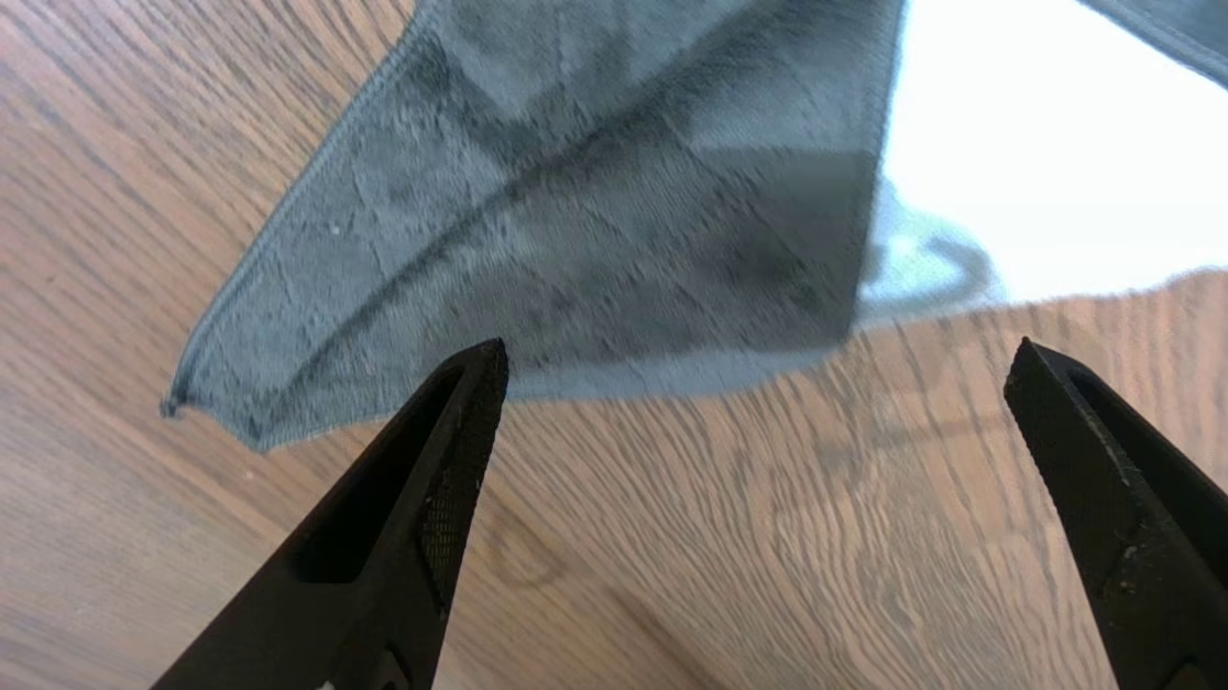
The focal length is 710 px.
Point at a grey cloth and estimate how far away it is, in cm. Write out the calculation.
Location: (584, 188)
Edges: (266, 224), (866, 224)
Size in pixels = 866 − 266 = 600 px
Actual size ≈ 15.8 cm
Depth = focal length × actual size / size in pixels = 710 × 15.8 / 600 = 18.7 cm
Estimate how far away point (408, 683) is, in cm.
7.9
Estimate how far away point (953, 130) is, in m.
0.170
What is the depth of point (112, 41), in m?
0.161
